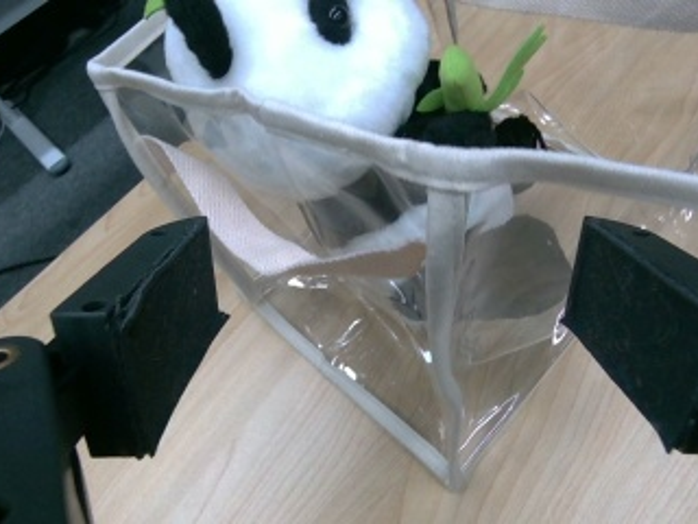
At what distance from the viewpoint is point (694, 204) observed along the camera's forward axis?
11.2cm

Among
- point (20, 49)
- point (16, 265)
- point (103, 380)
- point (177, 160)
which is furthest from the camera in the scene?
point (20, 49)

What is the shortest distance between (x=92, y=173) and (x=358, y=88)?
62.87 inches

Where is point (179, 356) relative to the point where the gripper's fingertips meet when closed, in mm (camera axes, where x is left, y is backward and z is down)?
(39, 21, 22)

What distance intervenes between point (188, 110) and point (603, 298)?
0.161 meters

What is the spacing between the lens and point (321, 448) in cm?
28.9

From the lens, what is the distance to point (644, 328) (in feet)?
0.256

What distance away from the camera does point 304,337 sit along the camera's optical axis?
0.327 m

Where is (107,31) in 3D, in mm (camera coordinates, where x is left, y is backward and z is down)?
(995, -1980, -952)

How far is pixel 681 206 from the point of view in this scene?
0.114m

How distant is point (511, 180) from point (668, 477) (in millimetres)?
224

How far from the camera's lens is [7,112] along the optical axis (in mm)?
1687

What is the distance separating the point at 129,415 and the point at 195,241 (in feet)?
0.112

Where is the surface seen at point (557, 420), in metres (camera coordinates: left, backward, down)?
(-0.120, -0.267, 0.091)

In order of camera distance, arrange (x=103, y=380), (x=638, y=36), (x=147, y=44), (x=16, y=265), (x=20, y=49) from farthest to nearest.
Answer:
(x=20, y=49) > (x=16, y=265) > (x=638, y=36) > (x=147, y=44) > (x=103, y=380)

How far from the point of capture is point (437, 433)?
27.7cm

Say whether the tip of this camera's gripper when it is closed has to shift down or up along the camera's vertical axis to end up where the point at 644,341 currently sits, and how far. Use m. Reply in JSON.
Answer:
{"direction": "down", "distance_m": 0.018}

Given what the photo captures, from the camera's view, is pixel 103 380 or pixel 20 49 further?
pixel 20 49

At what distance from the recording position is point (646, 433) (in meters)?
0.253

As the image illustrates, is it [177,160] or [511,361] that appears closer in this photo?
[177,160]

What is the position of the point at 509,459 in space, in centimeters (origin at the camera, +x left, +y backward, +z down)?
(-9.1, -26.3, 11.1)

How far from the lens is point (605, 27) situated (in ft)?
1.355

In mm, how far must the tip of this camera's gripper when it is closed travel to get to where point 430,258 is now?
31

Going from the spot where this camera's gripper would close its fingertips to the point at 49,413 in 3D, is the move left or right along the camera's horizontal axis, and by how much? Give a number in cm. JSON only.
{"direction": "left", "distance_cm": 4.4}

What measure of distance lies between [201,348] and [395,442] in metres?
0.215

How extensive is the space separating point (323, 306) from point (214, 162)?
14.7cm
